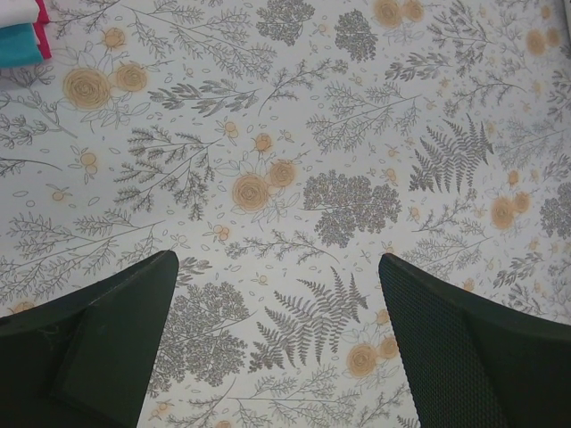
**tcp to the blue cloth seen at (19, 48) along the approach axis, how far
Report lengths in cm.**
18.2 cm

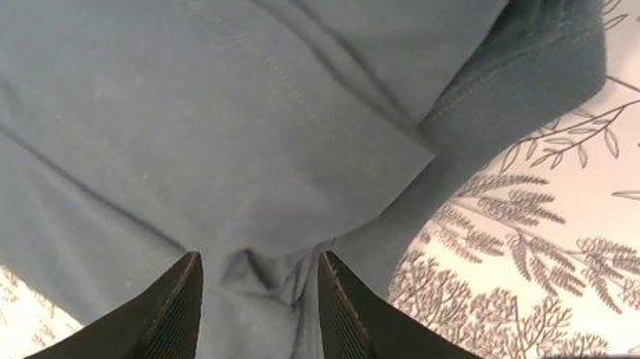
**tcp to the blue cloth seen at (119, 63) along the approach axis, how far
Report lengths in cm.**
9.1 cm

